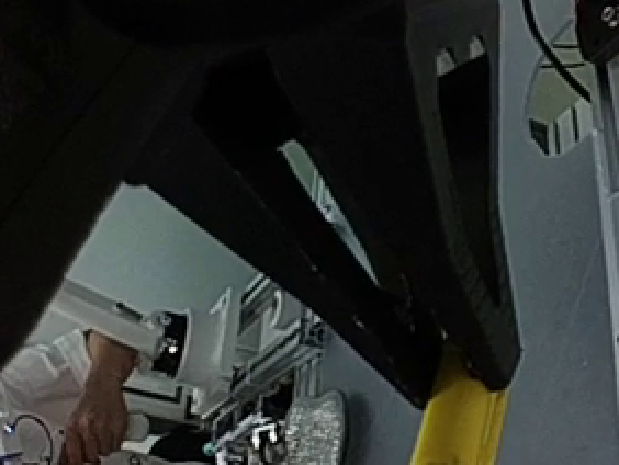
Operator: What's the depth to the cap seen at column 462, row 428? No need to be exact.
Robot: 128 millimeters.
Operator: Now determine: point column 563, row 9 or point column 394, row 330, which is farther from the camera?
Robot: Point column 563, row 9.
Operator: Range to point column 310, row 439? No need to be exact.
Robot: 695 millimeters.
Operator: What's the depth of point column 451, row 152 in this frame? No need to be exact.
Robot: 139 millimeters.
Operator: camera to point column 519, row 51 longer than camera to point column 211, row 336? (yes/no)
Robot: No.
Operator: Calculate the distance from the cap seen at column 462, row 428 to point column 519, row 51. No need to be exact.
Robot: 462 millimeters.
